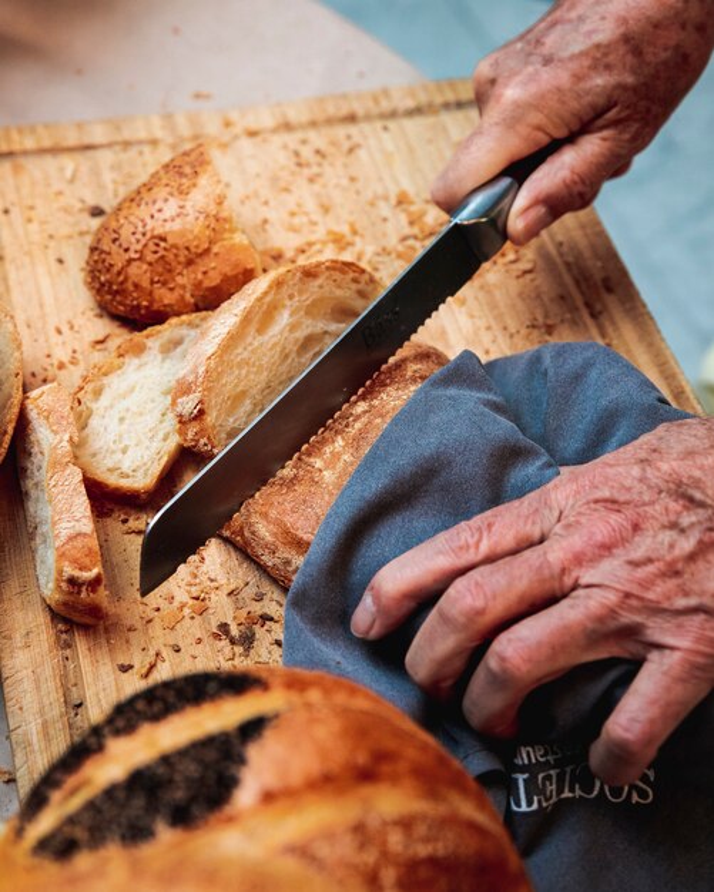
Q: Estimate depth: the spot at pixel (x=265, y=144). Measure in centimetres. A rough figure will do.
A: 73 centimetres
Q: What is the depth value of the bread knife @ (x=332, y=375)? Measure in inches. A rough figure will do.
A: 23 inches
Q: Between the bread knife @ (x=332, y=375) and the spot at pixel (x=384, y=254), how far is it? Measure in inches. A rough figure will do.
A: 5 inches
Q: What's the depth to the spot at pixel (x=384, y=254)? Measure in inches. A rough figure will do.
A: 27 inches
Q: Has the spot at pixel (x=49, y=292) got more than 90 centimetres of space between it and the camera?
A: no
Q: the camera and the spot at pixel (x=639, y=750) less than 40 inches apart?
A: yes
